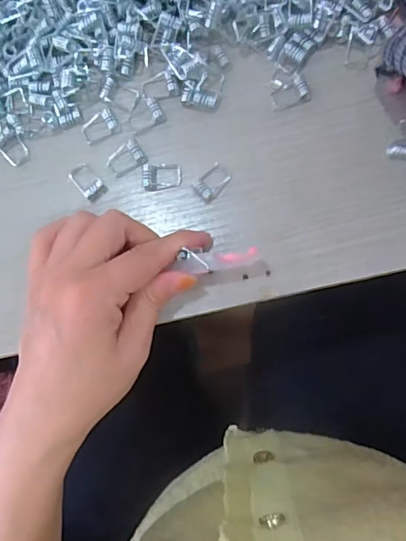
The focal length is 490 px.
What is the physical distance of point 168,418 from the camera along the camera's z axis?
1.737 ft

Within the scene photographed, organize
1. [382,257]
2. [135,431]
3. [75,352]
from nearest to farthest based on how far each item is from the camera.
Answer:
[75,352], [382,257], [135,431]

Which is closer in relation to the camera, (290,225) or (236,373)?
(290,225)

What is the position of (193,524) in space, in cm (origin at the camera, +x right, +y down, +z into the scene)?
(-0.6, 15.5, 29.2)

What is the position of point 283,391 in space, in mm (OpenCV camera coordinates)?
(90, 134, 541)

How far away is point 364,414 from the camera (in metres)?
0.513

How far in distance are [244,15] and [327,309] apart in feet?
1.081

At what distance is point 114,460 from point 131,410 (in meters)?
0.054

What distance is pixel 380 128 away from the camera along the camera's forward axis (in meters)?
0.295

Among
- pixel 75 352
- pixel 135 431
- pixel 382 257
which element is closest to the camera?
pixel 75 352

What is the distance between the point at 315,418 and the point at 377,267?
28.8 centimetres

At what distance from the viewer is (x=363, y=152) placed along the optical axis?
11.53 inches

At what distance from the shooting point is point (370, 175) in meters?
0.291

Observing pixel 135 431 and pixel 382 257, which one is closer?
pixel 382 257

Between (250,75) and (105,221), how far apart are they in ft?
0.415

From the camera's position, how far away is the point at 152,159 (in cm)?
30.5

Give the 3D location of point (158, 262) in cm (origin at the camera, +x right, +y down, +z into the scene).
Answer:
(-2.4, -0.4, 26.3)

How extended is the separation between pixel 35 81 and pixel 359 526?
0.310m

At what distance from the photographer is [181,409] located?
53.7cm

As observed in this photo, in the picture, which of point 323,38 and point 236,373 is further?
point 236,373

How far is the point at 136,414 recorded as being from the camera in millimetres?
521

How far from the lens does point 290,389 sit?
53.9 centimetres

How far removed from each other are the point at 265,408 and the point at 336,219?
30.6cm
